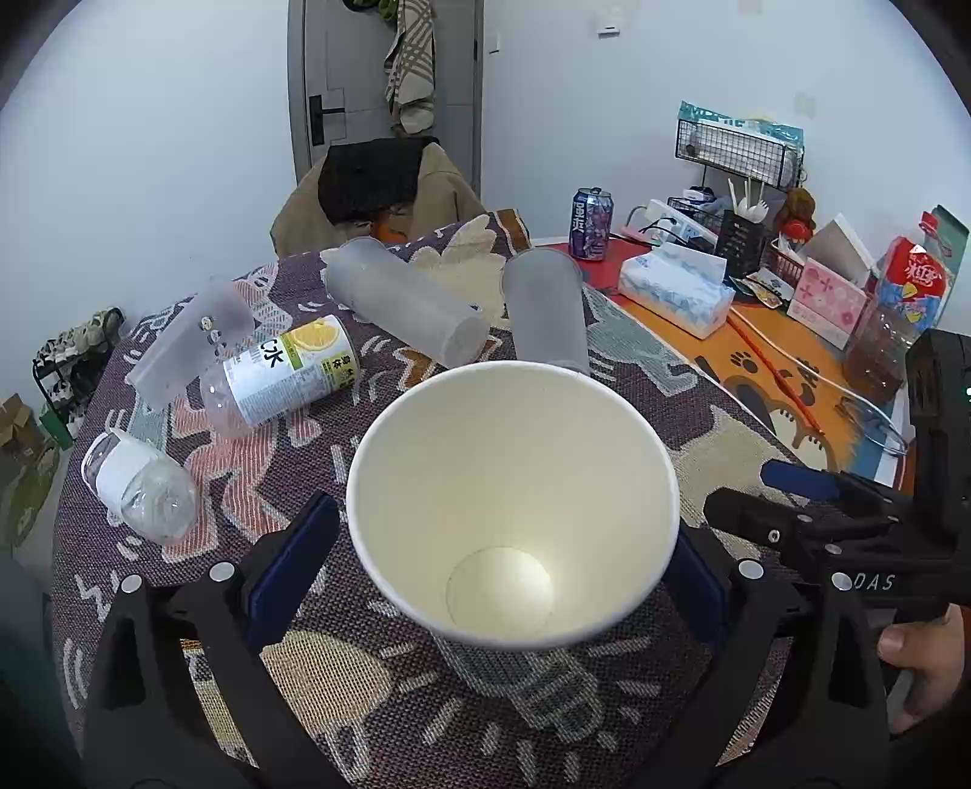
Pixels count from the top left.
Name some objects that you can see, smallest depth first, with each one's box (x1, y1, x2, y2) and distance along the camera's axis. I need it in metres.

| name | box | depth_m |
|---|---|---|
| frosted plastic cup | [347, 361, 680, 651] | 0.145 |
| clear plastic bottle | [200, 316, 360, 439] | 0.265 |
| frosted plastic cup | [125, 281, 255, 411] | 0.315 |
| frosted plastic cup | [502, 248, 590, 376] | 0.326 |
| frosted plastic cup | [322, 237, 490, 368] | 0.351 |
| tissue pack | [618, 243, 734, 340] | 0.396 |
| purple soda can | [570, 188, 614, 261] | 0.501 |
| black wire basket | [675, 119, 803, 191] | 0.510 |

